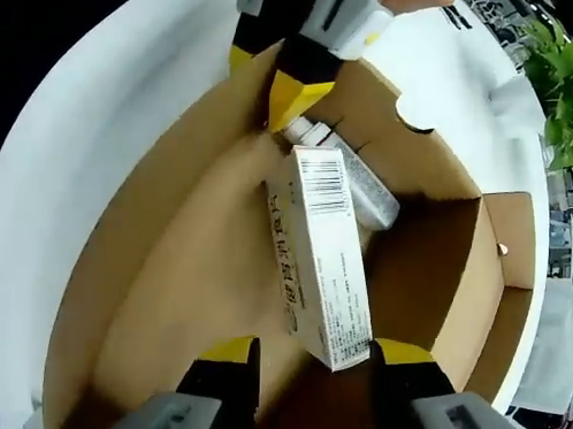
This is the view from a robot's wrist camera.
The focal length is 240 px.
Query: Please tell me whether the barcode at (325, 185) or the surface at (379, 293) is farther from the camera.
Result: the surface at (379, 293)
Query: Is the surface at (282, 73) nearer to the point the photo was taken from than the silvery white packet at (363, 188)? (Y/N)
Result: Y
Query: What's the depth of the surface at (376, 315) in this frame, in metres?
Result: 0.148 m
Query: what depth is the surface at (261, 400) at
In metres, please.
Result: 0.146 m
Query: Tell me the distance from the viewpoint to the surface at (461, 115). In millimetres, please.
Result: 293 mm
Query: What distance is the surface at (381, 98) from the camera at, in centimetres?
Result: 12.1 cm
